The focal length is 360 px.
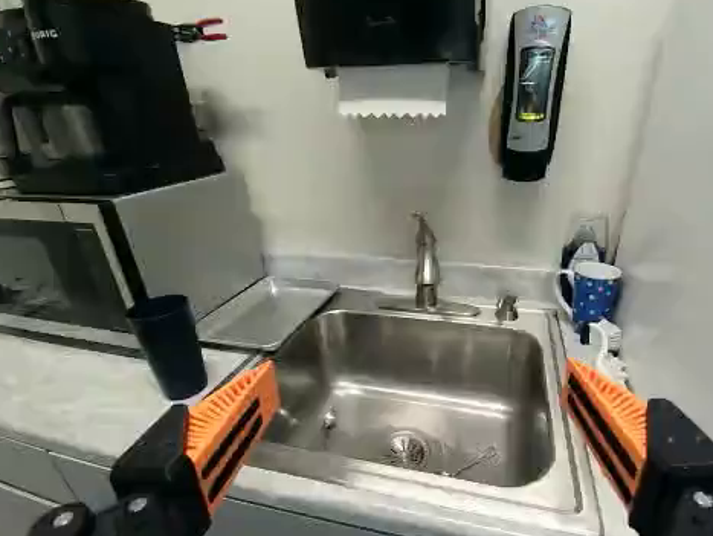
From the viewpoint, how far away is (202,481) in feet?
0.42

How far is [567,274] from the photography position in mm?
740

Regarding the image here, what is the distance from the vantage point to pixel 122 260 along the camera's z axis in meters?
0.73

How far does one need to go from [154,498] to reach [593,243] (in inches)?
34.01

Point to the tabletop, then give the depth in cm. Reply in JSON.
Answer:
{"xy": [52, 397], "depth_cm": 74.1}

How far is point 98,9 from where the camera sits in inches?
27.55

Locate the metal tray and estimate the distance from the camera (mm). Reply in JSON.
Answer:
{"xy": [271, 315], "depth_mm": 960}

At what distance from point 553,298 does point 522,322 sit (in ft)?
0.44

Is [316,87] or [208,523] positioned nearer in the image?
[208,523]

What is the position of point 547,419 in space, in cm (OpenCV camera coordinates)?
(31.2, 25.0, 54.8)

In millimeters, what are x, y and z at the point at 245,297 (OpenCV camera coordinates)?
(-287, 81, 1023)

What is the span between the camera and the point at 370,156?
3.044 ft

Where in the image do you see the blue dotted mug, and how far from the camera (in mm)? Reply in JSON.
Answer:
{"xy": [591, 293], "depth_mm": 682}

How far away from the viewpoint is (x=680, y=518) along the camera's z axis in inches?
3.23

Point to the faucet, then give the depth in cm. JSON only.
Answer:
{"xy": [428, 264], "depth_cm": 65.8}

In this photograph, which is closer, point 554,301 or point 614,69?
point 614,69

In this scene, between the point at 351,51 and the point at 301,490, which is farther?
the point at 351,51

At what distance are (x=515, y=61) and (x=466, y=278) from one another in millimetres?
489

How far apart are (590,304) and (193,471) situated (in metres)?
0.78

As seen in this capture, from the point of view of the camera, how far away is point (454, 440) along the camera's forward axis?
30.34 inches

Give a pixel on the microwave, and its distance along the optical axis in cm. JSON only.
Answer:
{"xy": [199, 249], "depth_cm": 88.6}

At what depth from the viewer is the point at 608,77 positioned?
0.67 m

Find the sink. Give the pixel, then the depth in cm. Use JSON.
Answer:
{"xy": [419, 350], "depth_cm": 88.9}
